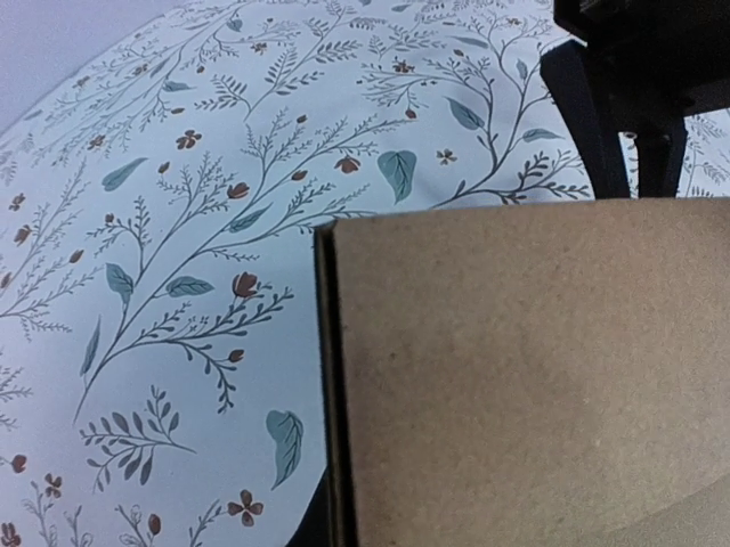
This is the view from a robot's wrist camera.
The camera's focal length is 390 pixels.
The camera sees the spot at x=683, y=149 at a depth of 0.107 meters.
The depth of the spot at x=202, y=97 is 0.226 meters.
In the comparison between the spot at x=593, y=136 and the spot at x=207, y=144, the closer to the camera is the spot at x=593, y=136.
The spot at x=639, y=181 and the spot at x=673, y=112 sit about 0.033 meters from each other.
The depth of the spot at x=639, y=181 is 0.113 meters.
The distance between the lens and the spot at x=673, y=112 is 0.105 meters.
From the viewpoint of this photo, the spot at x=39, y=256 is 0.170 meters away.
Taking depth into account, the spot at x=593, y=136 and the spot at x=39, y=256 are 0.266 meters apart.
